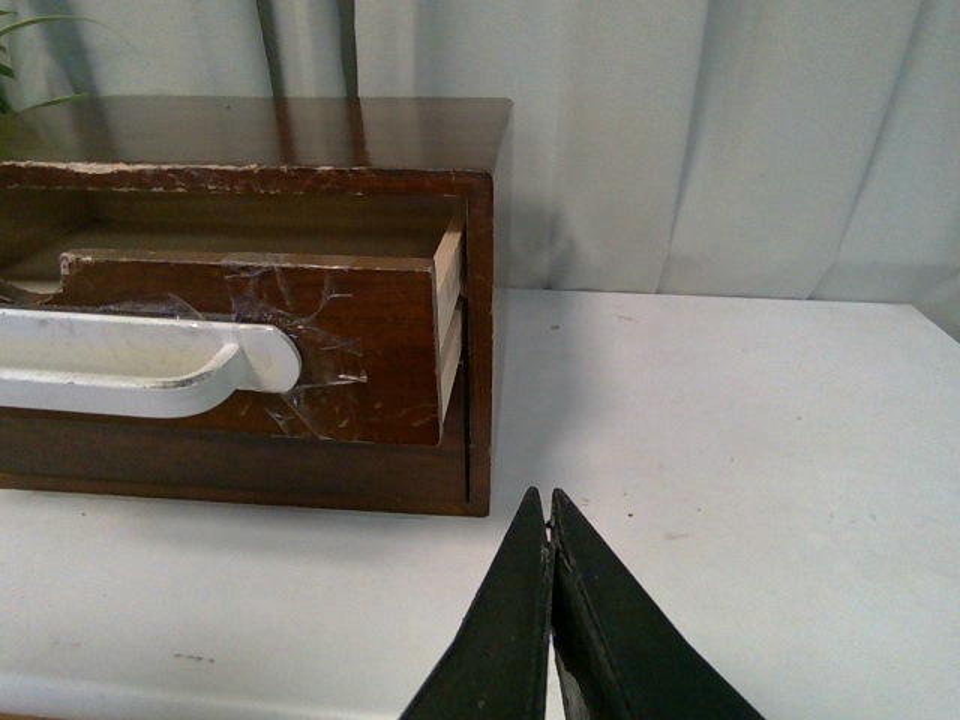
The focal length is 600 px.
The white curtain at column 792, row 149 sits 0.55 m from the camera.
